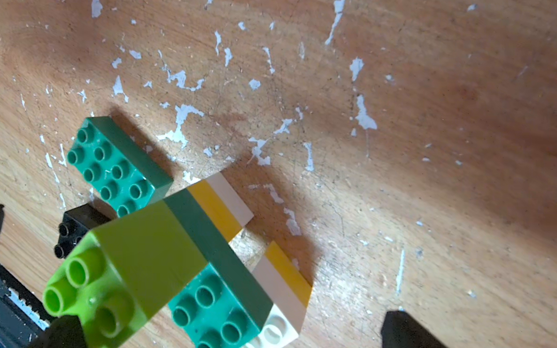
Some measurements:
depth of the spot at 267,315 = 13.8 cm
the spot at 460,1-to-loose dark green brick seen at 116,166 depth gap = 3.4 cm
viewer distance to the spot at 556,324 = 15.8 cm
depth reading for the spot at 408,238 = 16.5 cm
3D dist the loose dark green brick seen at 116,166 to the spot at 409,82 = 16.1 cm
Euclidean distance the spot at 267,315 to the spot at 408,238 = 7.7 cm
